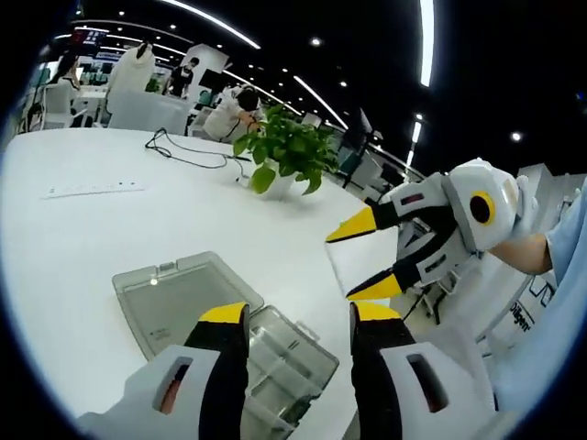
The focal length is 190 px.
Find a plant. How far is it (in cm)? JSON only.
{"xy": [298, 147], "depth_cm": 56.1}
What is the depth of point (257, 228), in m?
0.457
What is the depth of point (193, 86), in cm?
349.0
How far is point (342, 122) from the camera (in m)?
5.129
